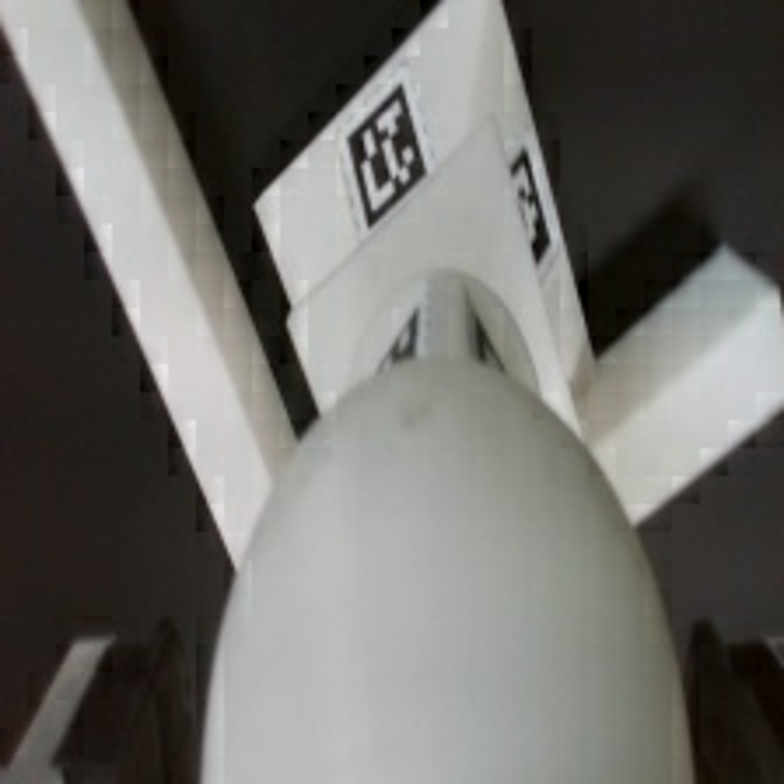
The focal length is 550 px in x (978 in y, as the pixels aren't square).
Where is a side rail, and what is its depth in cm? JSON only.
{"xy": [141, 264], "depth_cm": 16.2}
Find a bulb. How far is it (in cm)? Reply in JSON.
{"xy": [439, 561], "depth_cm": 5.4}
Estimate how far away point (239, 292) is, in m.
0.20
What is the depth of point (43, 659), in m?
0.23
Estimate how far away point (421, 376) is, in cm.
6.6
